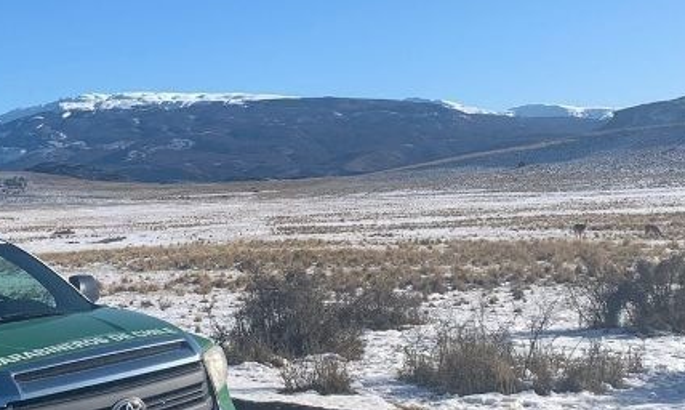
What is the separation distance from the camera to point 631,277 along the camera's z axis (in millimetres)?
16409

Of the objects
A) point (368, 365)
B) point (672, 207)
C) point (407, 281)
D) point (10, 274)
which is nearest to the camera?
point (10, 274)

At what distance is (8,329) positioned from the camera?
5547 mm

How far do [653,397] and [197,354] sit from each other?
596 cm

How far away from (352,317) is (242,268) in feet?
40.9

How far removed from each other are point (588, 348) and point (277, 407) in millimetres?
4737

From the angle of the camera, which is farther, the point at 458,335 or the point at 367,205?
the point at 367,205

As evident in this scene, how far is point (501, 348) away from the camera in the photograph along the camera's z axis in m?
11.5

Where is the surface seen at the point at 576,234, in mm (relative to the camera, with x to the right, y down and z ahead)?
(7712, 1023, 37545)

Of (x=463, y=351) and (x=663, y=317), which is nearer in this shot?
(x=463, y=351)

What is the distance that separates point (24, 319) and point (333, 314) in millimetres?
9196

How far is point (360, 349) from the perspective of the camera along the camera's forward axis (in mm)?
13558

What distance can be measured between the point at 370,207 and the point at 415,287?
5273 cm

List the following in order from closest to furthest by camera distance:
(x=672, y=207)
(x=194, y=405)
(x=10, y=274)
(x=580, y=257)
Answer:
1. (x=194, y=405)
2. (x=10, y=274)
3. (x=580, y=257)
4. (x=672, y=207)

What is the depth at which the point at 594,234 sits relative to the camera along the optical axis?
37734 mm

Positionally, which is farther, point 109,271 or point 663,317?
point 109,271

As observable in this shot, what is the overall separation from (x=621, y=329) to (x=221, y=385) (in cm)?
1054

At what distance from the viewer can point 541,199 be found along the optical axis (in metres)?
71.2

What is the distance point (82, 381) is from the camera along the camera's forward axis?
15.8 feet

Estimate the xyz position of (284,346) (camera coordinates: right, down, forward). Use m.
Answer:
(-0.73, 1.78, 13.77)

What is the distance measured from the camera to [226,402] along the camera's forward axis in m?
5.68

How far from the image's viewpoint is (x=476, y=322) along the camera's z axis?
16710mm

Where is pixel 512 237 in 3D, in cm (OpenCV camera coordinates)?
(562, 112, 3742)
